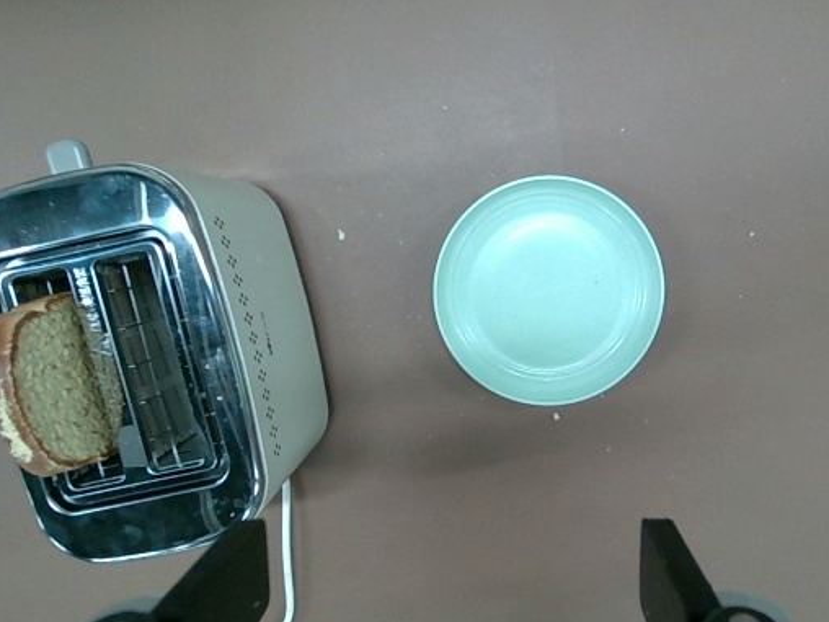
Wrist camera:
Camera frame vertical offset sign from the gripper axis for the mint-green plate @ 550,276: Up
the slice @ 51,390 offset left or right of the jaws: Left 25.1 centimetres
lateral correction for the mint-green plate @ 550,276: Right
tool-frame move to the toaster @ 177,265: Left 18.3 centimetres, up 6.0 centimetres and forward 22.2 centimetres
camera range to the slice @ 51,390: 36.7 centimetres
